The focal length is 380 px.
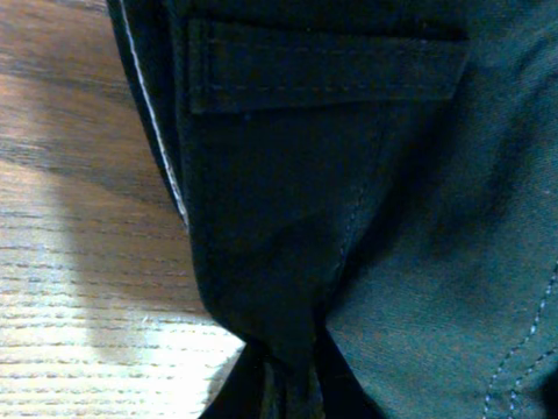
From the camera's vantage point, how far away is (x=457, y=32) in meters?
0.083

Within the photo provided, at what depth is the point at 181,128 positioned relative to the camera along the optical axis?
0.254ft

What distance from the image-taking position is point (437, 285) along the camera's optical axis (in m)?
0.102

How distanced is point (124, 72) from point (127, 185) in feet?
0.075

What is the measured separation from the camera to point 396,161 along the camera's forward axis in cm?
9.3

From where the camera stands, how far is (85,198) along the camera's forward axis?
81 mm

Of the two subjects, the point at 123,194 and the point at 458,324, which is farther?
the point at 458,324

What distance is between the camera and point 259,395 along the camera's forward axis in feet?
0.211

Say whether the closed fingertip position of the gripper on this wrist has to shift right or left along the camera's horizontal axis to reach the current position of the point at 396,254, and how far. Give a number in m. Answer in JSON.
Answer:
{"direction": "right", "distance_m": 0.029}

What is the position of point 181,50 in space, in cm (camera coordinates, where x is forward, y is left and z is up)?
(7.2, 1.8, 3.0)

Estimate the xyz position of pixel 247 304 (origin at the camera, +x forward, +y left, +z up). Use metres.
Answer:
(0.093, 0.008, -0.023)

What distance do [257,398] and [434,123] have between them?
73 mm

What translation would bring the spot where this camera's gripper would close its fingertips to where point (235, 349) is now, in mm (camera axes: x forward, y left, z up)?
(4, 14, -3)

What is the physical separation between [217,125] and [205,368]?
6.3 cm

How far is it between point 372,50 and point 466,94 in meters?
0.029

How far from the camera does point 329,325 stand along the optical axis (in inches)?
3.98

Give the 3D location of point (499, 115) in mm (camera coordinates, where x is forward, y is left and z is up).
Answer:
(93, -56, 24)

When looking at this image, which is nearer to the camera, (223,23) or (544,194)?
(223,23)

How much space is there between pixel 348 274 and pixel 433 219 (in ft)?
0.088

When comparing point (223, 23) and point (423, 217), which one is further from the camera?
point (423, 217)

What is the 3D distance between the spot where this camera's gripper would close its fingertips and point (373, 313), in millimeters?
25

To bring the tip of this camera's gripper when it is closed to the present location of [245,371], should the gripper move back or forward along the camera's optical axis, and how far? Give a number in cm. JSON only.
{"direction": "back", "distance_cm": 2.8}

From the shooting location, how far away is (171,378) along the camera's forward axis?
9.9cm

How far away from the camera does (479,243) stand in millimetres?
102
